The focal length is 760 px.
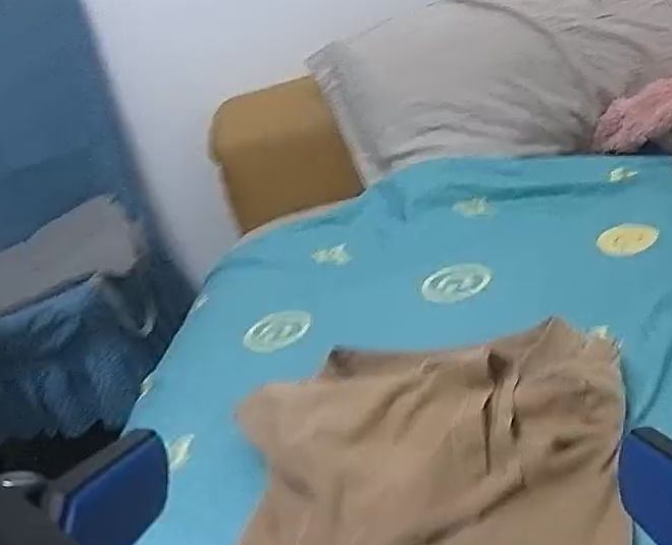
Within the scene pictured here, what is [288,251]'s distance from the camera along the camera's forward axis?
1.011 m

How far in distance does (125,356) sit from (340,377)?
0.583 metres

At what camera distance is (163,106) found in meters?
1.367

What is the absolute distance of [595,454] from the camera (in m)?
0.460

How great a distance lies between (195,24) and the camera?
4.246 feet

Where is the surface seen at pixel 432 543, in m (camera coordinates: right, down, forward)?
(0.057, 0.165, 0.438)

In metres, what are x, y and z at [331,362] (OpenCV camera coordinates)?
(-0.004, 0.080, 0.673)

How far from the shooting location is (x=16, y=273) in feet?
4.039

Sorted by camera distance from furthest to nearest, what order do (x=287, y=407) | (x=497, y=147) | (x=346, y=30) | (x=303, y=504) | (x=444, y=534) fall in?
(x=346, y=30)
(x=497, y=147)
(x=287, y=407)
(x=303, y=504)
(x=444, y=534)

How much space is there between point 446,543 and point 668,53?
2.818ft

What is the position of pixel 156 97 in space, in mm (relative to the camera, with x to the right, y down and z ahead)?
(-337, -324, 1362)

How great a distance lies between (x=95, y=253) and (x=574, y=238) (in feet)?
2.491

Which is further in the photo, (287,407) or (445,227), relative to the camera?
(445,227)

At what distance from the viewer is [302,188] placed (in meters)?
1.208

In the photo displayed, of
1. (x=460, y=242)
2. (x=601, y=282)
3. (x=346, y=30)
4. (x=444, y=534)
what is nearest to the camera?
(x=444, y=534)

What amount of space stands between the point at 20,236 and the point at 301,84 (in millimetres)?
658

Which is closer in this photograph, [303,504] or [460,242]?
[303,504]

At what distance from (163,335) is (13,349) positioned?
26.1 cm

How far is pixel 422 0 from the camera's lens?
1.224 metres

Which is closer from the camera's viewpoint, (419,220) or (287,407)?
(287,407)

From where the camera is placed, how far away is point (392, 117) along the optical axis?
1089 millimetres

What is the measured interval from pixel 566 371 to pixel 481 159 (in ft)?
1.769

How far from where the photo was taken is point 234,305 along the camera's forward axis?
2.979 ft
